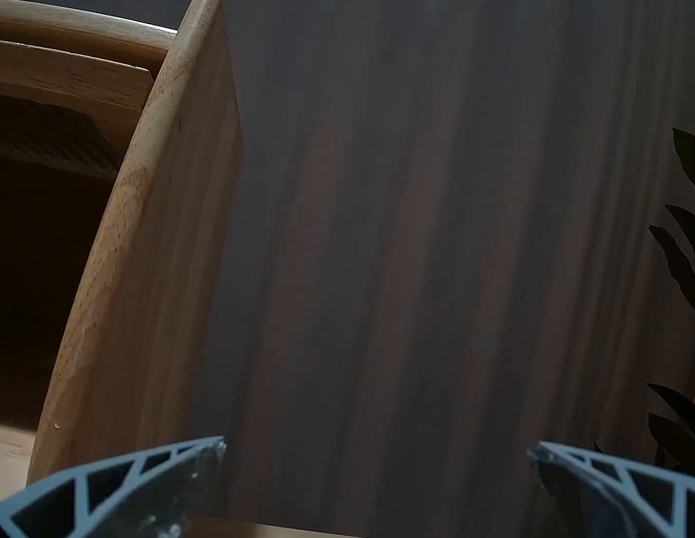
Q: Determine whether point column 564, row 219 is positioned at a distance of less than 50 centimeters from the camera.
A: no
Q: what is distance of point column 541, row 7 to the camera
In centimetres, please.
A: approximately 114.6 centimeters
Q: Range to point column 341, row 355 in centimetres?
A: approximately 103.7 centimeters
